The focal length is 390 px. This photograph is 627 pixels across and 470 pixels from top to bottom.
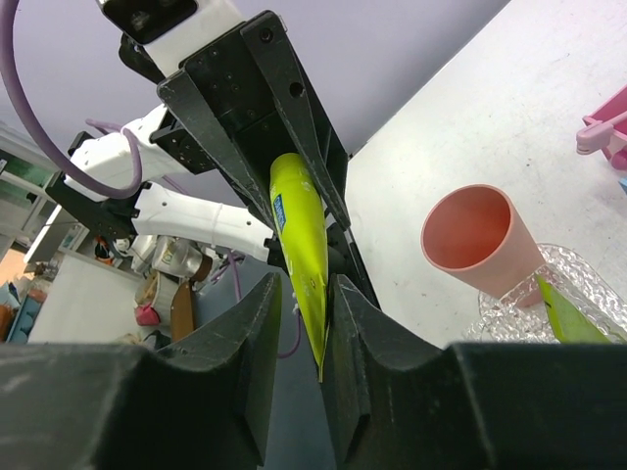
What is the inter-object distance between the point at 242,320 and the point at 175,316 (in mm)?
996

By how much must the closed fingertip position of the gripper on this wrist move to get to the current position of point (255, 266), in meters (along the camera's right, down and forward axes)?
(-0.123, 0.056, 0.717)

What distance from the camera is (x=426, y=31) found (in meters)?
0.698

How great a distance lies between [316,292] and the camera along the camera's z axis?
0.143m

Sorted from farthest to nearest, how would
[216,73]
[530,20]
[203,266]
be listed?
[203,266]
[530,20]
[216,73]

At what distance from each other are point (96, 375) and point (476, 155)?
0.583m

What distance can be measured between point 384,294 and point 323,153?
366 millimetres

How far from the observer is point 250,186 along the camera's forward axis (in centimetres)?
21.7

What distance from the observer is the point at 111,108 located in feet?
2.275

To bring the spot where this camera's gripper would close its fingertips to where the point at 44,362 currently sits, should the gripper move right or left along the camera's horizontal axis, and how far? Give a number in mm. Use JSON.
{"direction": "left", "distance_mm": 20}

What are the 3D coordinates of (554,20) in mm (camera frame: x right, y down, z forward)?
(347, -305, 545)

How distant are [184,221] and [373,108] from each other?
17.89 inches

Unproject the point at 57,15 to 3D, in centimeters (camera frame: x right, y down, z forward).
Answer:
(-39.2, -33.7, 58.8)

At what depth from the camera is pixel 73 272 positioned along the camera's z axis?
2698 millimetres

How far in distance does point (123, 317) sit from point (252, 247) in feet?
8.540

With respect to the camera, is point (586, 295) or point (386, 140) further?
point (386, 140)

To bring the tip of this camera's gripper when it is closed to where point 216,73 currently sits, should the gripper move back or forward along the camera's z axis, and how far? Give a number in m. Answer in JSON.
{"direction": "forward", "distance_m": 0.062}

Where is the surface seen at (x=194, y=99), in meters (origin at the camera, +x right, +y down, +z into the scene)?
(-0.064, -0.073, 0.210)

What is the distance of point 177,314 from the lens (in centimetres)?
100.5

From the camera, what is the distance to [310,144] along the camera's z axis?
0.214 m

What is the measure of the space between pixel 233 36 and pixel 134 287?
311.0 cm

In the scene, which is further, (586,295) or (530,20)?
(530,20)

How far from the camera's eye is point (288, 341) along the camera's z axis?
0.670m

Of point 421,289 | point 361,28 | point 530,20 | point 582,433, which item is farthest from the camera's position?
point 361,28

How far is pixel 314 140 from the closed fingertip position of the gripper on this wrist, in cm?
9.7

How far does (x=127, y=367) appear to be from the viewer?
32 millimetres

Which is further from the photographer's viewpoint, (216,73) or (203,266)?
(203,266)
